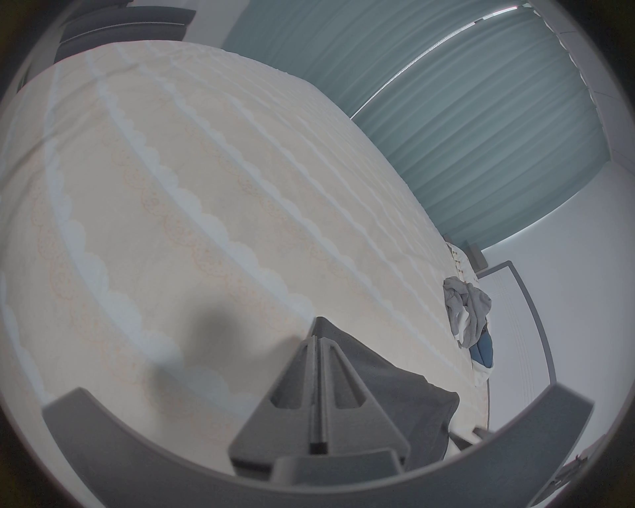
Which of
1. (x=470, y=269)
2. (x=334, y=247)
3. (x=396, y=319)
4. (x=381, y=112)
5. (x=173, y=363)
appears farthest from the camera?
(x=381, y=112)

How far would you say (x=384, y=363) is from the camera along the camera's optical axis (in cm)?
13.9

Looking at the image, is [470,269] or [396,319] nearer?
[396,319]

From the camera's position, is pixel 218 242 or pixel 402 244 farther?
pixel 402 244

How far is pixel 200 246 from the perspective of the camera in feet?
0.324

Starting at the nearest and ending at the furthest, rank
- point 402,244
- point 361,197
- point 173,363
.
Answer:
1. point 173,363
2. point 361,197
3. point 402,244

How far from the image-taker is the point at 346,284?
172mm

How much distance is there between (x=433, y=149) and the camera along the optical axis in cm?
102.1

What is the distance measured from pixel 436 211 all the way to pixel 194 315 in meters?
1.717

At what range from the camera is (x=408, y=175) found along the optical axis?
1222 millimetres

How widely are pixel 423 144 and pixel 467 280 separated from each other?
1.021m

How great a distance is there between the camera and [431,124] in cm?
91.4

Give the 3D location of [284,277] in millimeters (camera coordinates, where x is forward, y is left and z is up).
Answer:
(131, 25, -18)

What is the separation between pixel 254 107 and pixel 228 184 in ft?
0.630

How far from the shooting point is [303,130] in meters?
0.278

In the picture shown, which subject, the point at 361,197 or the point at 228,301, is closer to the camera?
the point at 228,301

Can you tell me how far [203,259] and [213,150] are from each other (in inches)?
4.39

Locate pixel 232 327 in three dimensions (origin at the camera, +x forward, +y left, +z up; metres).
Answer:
(0.092, 0.050, -0.043)

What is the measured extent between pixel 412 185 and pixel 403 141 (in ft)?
1.211

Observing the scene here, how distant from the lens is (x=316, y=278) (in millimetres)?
150

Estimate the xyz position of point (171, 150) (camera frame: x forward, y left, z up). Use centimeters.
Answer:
(10.4, 12.4, 8.9)

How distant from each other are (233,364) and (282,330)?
0.039 metres

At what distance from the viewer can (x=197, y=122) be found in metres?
0.131
